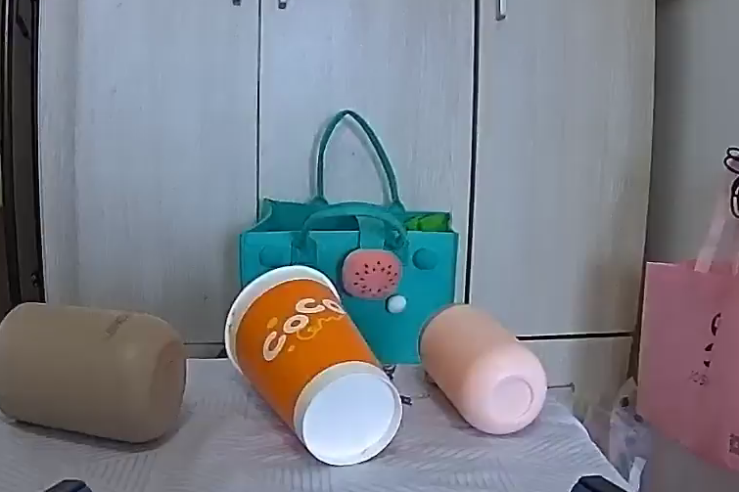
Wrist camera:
The Euclidean distance from the pink cup near 491,379 to the orange cup near 290,338 measures 0.124 m.
The pink cup near 491,379 is approximately 0.057 m in width.
Between the orange cup near 290,338 and the pink bag near 714,325, the lens is nearest to the orange cup.
The orange cup near 290,338 is roughly 0.069 m across.
